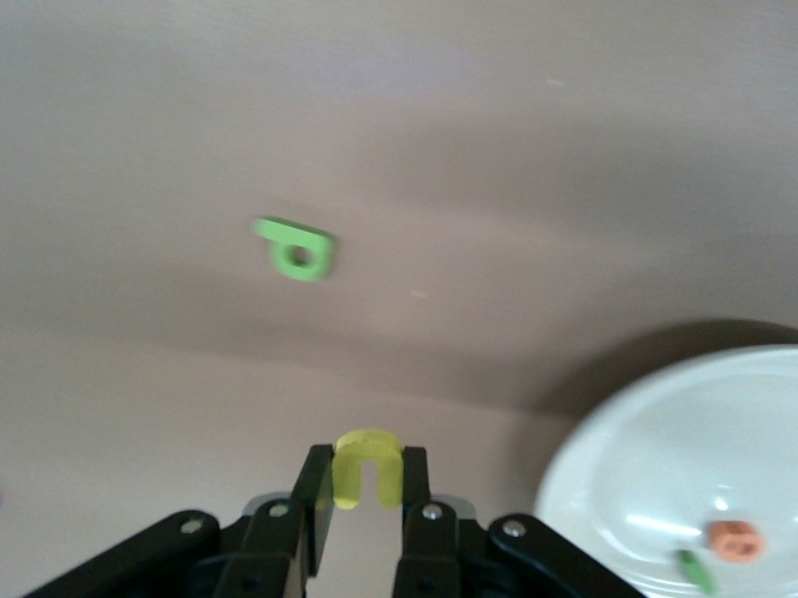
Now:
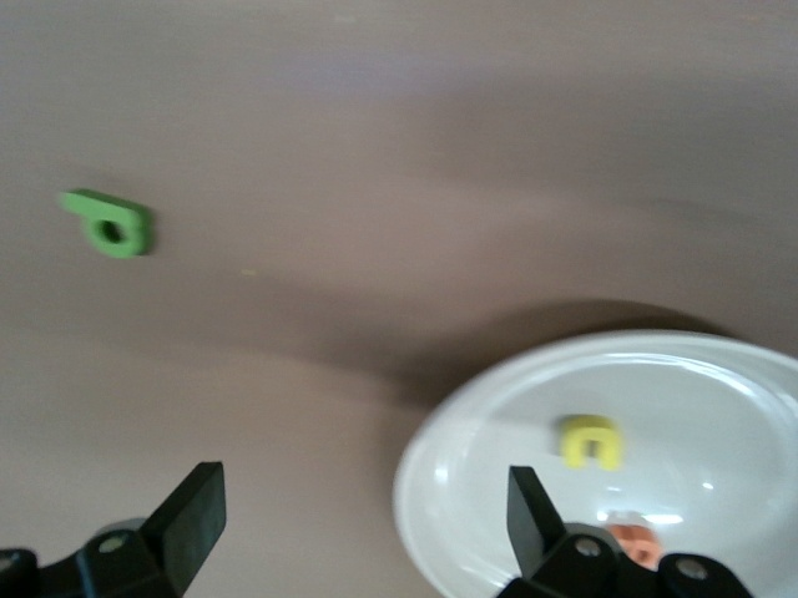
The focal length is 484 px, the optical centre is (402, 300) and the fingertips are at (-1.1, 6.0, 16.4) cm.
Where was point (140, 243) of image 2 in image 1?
[324, 267]
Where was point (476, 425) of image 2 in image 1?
[615, 432]
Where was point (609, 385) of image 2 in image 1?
[733, 395]
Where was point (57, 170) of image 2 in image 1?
[254, 198]
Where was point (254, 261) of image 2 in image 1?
[424, 284]
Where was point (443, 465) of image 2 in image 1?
[584, 467]
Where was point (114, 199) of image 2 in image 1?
[303, 226]
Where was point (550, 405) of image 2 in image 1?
[676, 415]
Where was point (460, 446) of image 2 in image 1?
[598, 452]
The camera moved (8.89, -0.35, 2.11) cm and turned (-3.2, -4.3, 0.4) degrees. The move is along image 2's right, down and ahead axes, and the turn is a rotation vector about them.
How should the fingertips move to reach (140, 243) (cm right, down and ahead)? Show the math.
In image 1: (324, 267)
Lens distortion: small
Without the rotation = (324, 267) rotated by (3.2, 4.3, -0.4) degrees = (360, 241)
Parallax in x = 360 - 140 = 220 px
Pixels from centre = 360 - 402 = -42 px
Depth = (focal length * move right - pixels from centre * move ahead) / parallax = (484 * 8.89 - (-42) * 2.11) / 220 = (4302.76 - (-88.62)) / 220 = 4391.38 / 220 = 20.0 cm
Right of the camera = (x - centre x) * depth / focal length = (140 - 402) * 20.0 / 484 = -10.8 cm
Down from the camera = (y - centre y) * depth / focal length = (243 - 300) * 20.0 / 484 = -2.4 cm
Offset = (right, down, depth) - fingertips = (-10.8, -2.4, 20.0) - (-1.1, 6.0, 16.4) = (-9.7, -8.4, 3.6) cm
Between the fingers? no
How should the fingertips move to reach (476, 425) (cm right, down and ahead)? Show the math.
In image 1: (615, 432)
Lens distortion: small
Without the rotation = (615, 432) rotated by (3.2, 4.3, -0.4) degrees = (657, 406)
Parallax in x = 657 - 476 = 181 px
Pixels from centre = 657 - 402 = 255 px
Depth = (focal length * move right - pixels from centre * move ahead) / parallax = (484 * 8.89 - 255 * 2.11) / 181 = (4302.76 - 538.05) / 181 = 3764.71 / 181 = 20.8 cm
Right of the camera = (x - centre x) * depth / focal length = (476 - 402) * 20.8 / 484 = 3.2 cm
Down from the camera = (y - centre y) * depth / focal length = (425 - 300) * 20.8 / 484 = 5.4 cm
Offset = (right, down, depth) - fingertips = (3.2, 5.4, 20.8) - (-1.1, 6.0, 16.4) = (4.3, -0.6, 4.4) cm
Between the fingers? no
